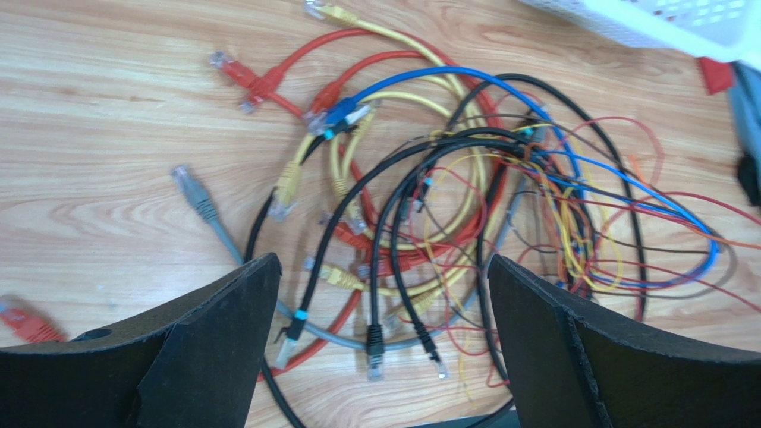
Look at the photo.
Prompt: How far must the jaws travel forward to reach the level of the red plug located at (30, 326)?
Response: 1.5cm.

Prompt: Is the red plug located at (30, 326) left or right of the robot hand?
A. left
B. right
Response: A. left

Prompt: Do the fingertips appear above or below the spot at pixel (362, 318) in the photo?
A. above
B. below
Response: A. above

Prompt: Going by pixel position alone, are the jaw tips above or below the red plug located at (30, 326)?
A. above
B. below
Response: A. above

